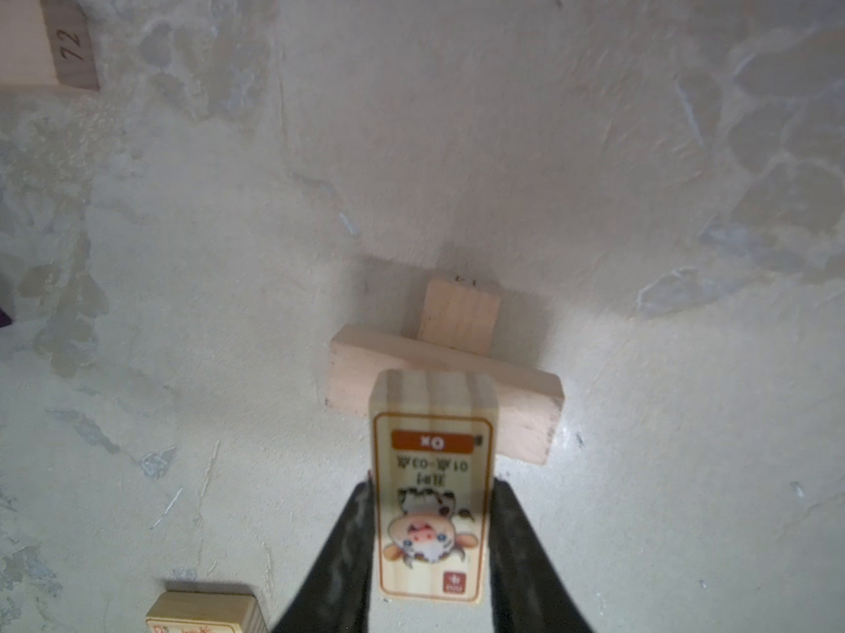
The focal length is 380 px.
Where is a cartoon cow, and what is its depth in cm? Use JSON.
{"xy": [424, 534], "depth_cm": 7.5}
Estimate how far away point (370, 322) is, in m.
0.149
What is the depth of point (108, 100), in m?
0.142
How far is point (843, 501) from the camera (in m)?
0.135
